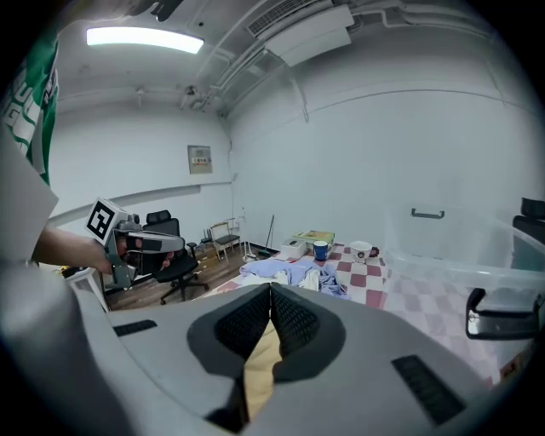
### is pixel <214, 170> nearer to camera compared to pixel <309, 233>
No

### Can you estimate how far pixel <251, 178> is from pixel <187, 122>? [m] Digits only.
1.66

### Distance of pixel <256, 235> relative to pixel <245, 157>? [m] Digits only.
1.52

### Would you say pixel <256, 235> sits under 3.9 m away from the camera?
Yes

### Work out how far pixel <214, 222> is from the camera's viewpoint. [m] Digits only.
2.49

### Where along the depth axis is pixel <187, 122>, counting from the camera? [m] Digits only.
1.78

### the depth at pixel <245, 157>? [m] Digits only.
2.26

